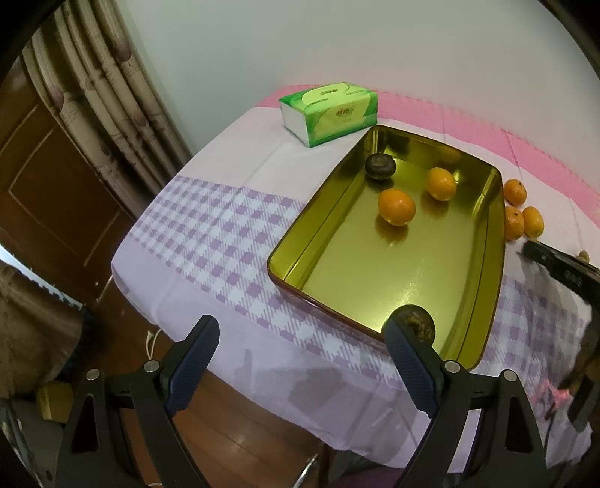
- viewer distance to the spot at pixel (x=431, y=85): 33.3 cm.
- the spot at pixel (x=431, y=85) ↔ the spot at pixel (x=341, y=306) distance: 49.0 cm.
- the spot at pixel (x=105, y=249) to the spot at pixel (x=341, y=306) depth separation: 69.7 cm.
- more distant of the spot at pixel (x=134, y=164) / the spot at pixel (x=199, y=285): The spot at pixel (x=134, y=164).
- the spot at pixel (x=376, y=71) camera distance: 37.2 cm.
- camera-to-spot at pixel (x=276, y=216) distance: 25.7 cm.
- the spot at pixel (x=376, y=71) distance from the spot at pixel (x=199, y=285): 53.6 cm.
